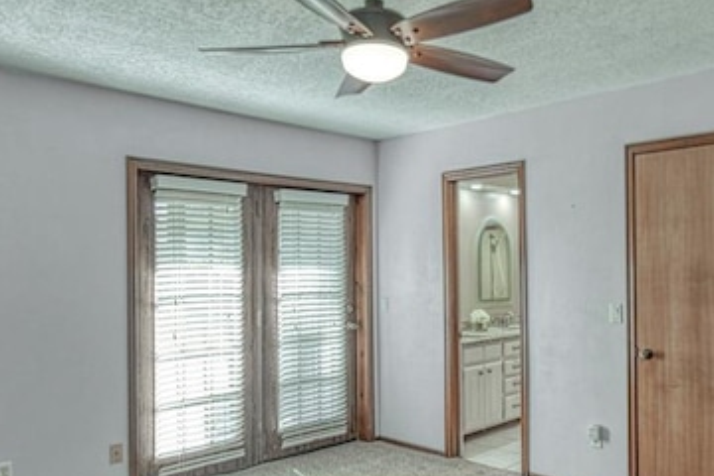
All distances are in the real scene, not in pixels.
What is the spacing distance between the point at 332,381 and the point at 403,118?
215 cm

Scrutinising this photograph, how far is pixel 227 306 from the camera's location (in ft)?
15.2

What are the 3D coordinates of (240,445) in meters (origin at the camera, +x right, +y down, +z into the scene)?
(-0.79, 1.46, 4.65)

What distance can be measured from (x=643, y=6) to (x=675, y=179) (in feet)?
4.07

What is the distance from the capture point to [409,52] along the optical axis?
2400 millimetres

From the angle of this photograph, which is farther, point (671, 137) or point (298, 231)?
point (298, 231)

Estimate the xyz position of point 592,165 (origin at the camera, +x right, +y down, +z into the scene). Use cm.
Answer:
(148, -45, 390)

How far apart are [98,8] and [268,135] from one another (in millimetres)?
2033

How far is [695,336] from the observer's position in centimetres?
334

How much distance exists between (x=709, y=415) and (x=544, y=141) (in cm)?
196

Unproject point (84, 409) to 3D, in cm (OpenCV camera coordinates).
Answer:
(-153, 98, 390)

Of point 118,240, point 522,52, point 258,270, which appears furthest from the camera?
point 258,270

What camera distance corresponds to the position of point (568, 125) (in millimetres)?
4042

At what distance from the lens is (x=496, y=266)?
634 cm

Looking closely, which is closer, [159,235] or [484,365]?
[159,235]

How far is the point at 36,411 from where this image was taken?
12.3ft

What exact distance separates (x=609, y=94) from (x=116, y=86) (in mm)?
2932

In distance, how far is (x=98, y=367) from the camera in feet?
13.0

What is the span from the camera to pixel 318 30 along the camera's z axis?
2.99 metres

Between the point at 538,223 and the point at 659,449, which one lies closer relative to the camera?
the point at 659,449

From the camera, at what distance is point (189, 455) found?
4402 mm

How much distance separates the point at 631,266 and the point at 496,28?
1.67 meters

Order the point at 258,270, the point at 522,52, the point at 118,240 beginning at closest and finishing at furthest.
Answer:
the point at 522,52 → the point at 118,240 → the point at 258,270
